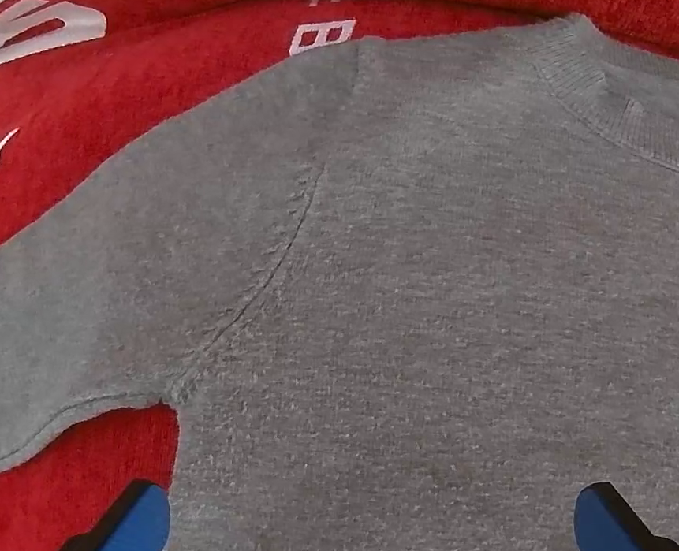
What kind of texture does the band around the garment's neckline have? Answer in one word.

Ribbed

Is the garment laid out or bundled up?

It is laid out fairly flat, with one sleeve stretched out to the left.

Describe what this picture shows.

A grey sweater lies spread out on a red fabric with white markings, with two blue gripper tips showing at the bottom of the view.

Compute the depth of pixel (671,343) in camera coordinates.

The z-distance from the camera to pixel (671,343) is 6.7 inches.

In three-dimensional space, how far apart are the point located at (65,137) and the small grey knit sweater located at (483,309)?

As the crow flies, the point located at (65,137) to the small grey knit sweater located at (483,309) is 10.2 inches.

